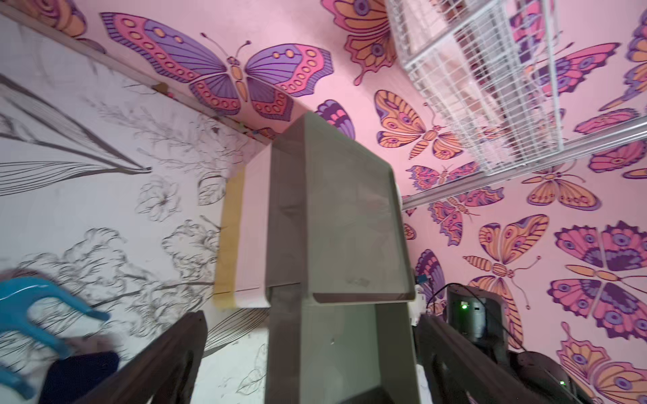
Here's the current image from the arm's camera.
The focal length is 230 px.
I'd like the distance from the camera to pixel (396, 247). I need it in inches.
12.9
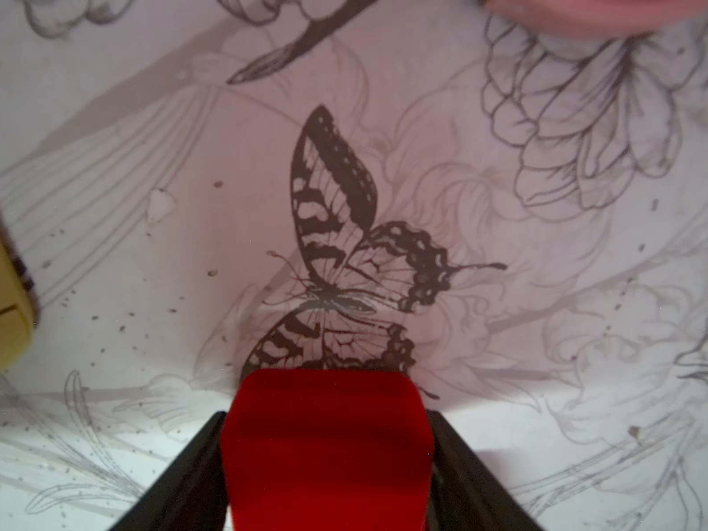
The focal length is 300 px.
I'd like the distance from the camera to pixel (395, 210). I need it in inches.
3.2
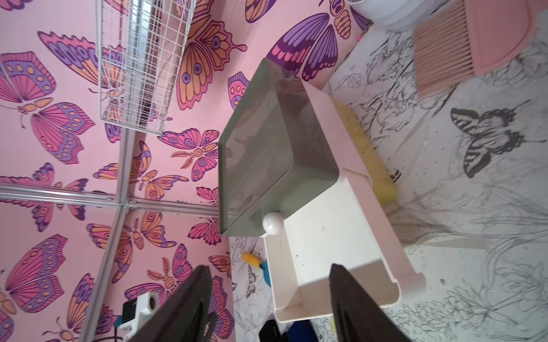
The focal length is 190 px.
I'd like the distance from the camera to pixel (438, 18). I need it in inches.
11.5
